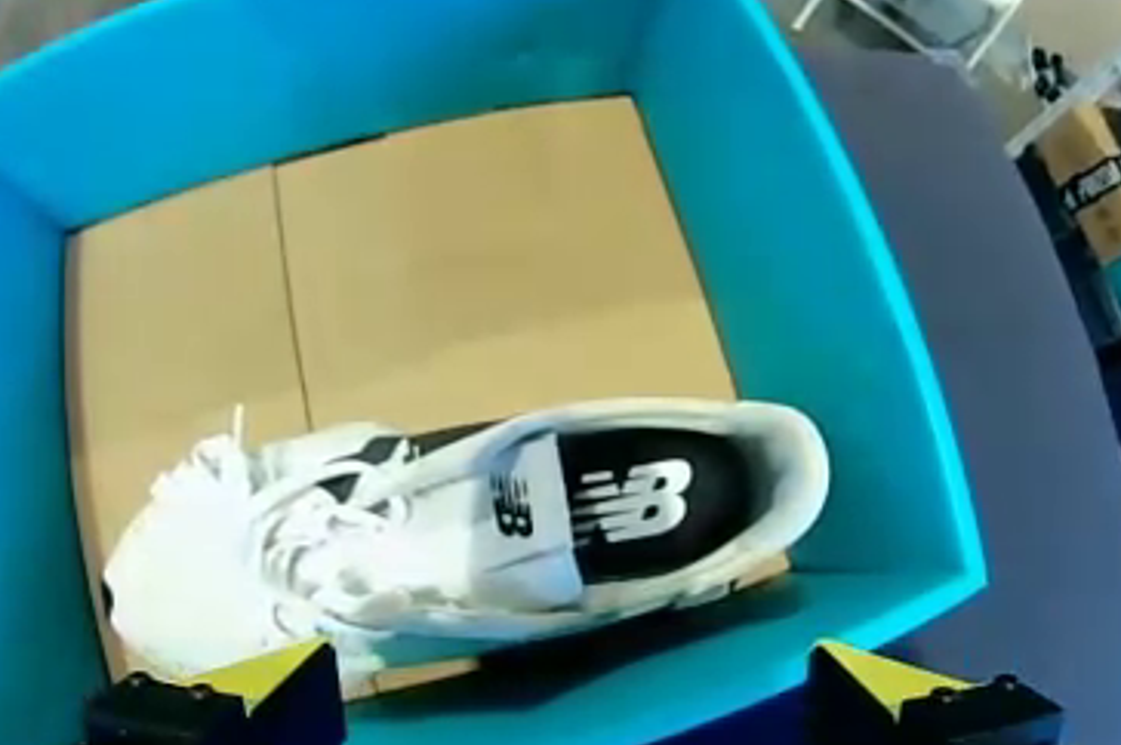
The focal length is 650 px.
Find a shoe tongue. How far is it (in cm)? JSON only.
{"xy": [488, 527], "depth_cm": 19.1}
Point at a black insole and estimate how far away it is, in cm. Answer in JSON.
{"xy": [660, 497], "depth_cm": 26.3}
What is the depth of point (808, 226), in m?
0.231
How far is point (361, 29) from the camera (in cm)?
24.6
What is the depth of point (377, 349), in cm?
30.5
